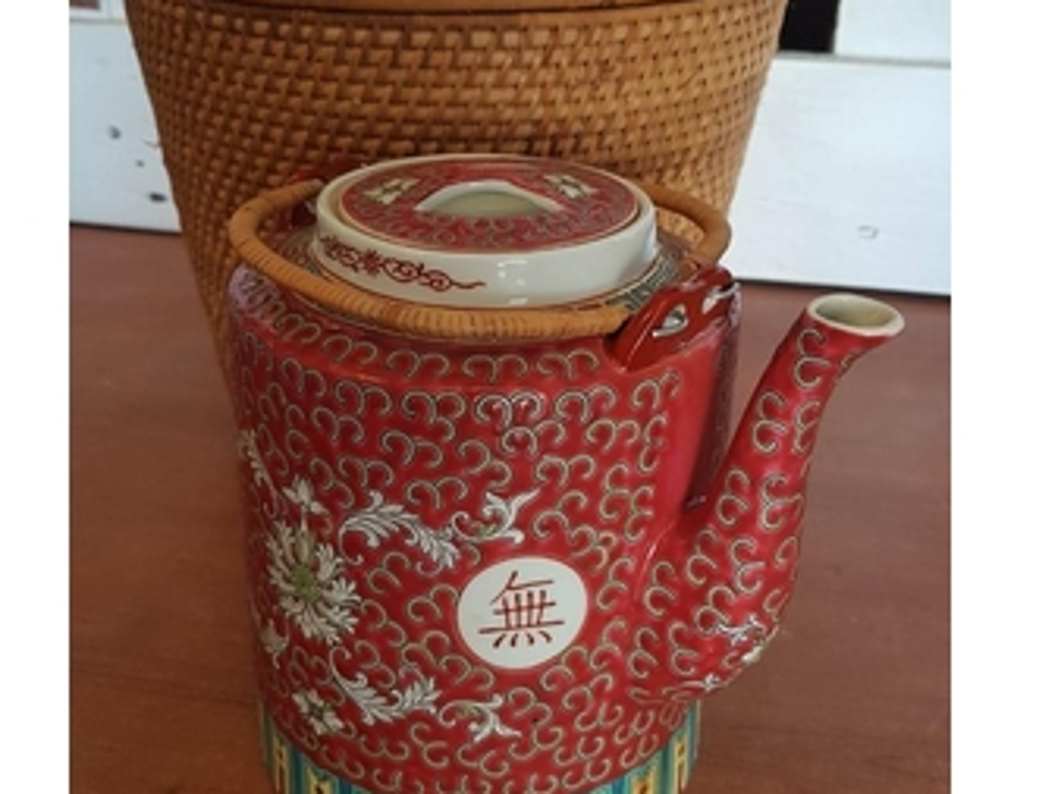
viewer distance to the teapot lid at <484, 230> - 0.567m.
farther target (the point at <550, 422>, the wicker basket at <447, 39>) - The wicker basket at <447, 39>.
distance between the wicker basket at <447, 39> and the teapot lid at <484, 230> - 0.094m.
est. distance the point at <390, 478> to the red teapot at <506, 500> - 0.030m.
